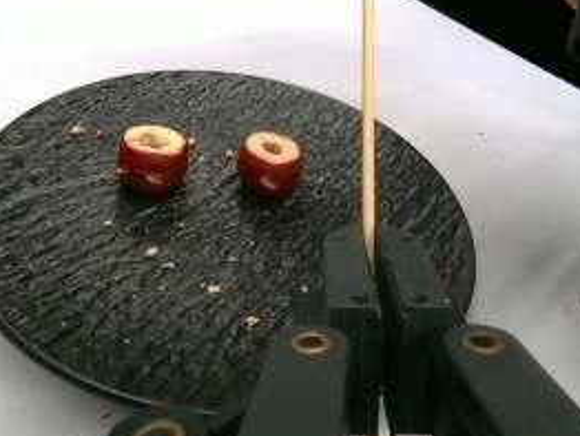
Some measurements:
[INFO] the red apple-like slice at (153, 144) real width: 3 cm
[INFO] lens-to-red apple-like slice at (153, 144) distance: 21 cm
